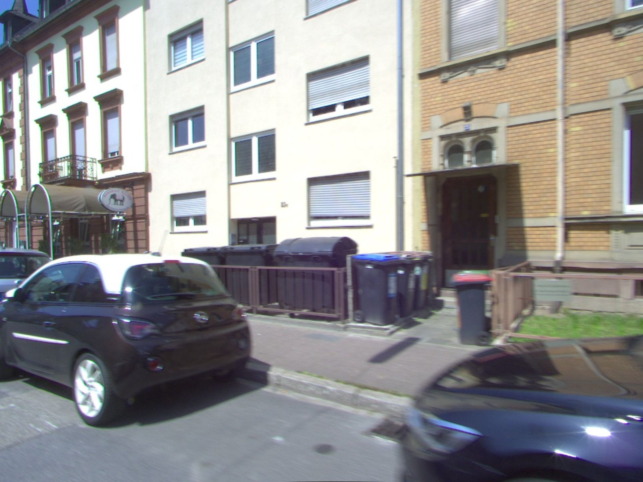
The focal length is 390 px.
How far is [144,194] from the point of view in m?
15.0

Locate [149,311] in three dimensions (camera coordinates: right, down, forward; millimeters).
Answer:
(-1573, 628, 3656)

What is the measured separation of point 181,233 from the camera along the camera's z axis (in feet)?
46.1

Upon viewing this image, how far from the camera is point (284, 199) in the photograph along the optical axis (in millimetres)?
11265

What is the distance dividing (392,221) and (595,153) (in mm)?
4148

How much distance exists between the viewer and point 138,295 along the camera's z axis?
378cm

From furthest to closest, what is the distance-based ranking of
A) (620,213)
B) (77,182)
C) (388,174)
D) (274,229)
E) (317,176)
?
(77,182)
(274,229)
(317,176)
(388,174)
(620,213)

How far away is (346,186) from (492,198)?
3591 mm

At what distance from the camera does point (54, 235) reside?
1992 cm

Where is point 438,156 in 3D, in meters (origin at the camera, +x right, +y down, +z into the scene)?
(2.59, -1.79, 8.69)

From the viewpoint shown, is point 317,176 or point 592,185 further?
point 317,176

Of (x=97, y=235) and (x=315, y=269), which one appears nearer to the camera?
(x=315, y=269)

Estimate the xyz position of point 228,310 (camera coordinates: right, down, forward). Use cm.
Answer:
(-98, 71, 421)

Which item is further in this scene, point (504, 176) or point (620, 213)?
point (504, 176)

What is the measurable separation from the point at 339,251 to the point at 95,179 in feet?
47.3

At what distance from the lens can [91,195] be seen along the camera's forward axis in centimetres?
1485

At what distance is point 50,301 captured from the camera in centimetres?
415

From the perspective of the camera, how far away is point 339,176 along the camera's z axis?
33.9 feet

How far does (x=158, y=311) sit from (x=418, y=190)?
6714 mm

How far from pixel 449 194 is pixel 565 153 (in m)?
2.33

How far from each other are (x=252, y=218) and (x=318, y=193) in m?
2.81

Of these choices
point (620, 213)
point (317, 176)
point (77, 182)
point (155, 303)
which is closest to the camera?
point (155, 303)

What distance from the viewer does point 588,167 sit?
6999mm
